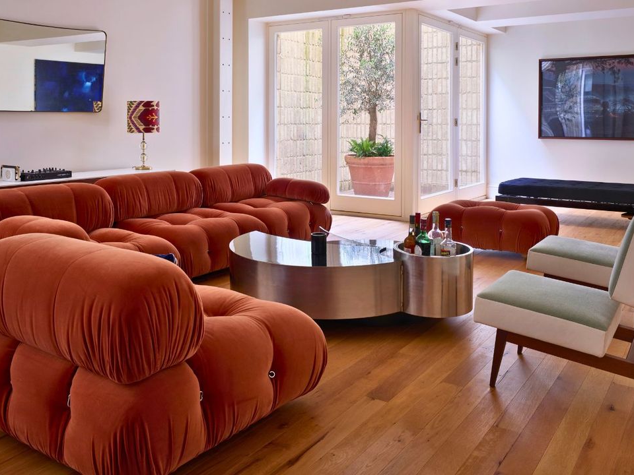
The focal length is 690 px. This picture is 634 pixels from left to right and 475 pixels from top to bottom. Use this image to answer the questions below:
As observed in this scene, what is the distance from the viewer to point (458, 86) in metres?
8.79

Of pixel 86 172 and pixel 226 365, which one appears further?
pixel 86 172

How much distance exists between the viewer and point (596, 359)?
2770 mm

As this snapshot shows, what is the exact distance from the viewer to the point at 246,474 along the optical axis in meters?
2.32

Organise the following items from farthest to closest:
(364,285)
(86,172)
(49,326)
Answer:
1. (86,172)
2. (364,285)
3. (49,326)

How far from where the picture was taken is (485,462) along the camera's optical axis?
2.39m

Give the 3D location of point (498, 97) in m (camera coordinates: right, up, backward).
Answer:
(2.58, 1.99, -9.75)

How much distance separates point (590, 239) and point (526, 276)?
3.94m

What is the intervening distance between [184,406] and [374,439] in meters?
0.80

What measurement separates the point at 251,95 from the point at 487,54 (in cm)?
367

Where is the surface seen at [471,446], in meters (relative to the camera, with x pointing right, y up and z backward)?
(0.57, -0.77, -2.51)

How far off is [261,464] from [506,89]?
328 inches

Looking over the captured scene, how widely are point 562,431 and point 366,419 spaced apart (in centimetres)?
75

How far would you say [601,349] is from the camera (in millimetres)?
2660

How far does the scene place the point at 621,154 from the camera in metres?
8.82

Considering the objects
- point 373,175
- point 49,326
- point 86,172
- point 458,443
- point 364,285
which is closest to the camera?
point 49,326

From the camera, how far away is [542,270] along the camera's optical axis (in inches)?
152

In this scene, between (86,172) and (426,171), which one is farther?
(426,171)

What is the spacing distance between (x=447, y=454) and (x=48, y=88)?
5.18m

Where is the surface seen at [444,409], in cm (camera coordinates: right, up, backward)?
(53, -71, -284)

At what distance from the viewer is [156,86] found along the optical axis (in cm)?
731

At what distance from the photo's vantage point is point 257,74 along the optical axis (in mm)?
8294

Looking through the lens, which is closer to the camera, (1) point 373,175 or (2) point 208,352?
(2) point 208,352
